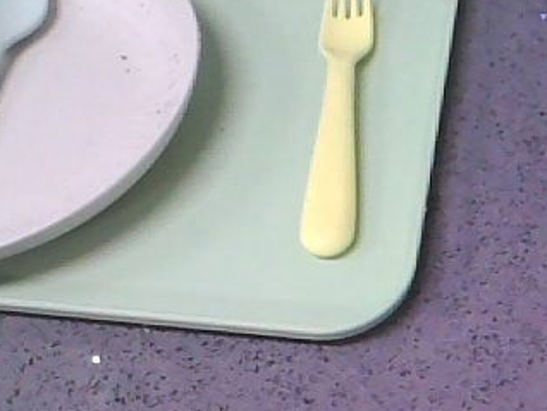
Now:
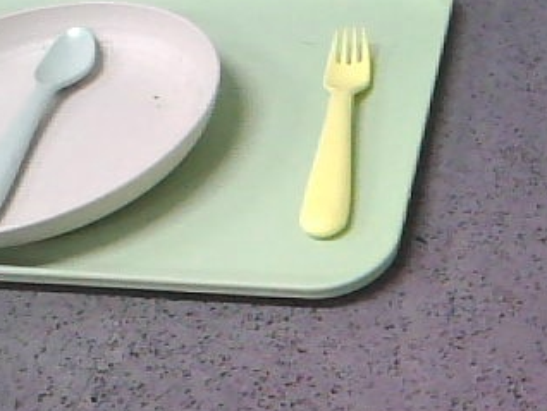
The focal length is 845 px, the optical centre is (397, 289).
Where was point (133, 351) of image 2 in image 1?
[118, 397]
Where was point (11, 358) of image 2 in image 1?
out of view
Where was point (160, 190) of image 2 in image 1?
[138, 183]
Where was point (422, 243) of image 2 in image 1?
[438, 263]
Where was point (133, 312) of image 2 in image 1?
[115, 345]
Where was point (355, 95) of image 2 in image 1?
[356, 63]
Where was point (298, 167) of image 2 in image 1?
[295, 157]
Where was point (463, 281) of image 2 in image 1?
[486, 315]
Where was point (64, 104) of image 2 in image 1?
[16, 64]
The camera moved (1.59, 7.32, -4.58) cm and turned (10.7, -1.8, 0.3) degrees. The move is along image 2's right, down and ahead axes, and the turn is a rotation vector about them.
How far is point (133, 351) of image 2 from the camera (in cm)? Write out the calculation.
In image 1: (118, 397)
Lens distortion: small
Corrected for the turn = (118, 397) rotated by (-10.7, 1.8, -0.3) degrees = (137, 563)
Parallax in y = 563 − 351 = 212 px
Pixels from centre = 563 − 289 = 274 px
Depth = (focal length × move down − pixels from centre × move ahead) / parallax = (845 × 7.32 − 274 × (-4.58)) / 212 = (6185.4 − (-1254.92)) / 212 = 7440.32 / 212 = 35.1 cm
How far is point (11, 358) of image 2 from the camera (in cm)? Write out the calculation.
In image 1: out of view, so can't triangulate
Depth ≈ 35.6 cm
